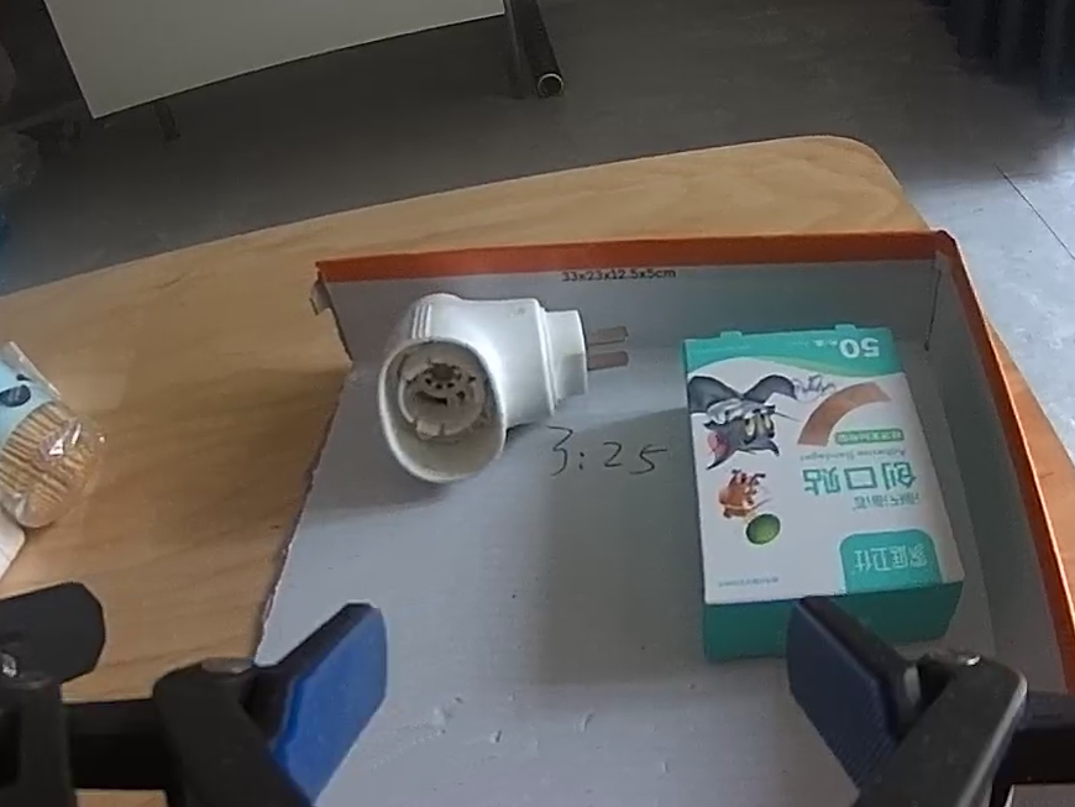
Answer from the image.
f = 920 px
Direction check: does moving the small white adapter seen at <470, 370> to the cardboard box seen at <813, 470> mean going left or right in the image? Return JSON.
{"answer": "right"}
Is the small white adapter thinner than 29 mm across? Return JSON.
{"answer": false}
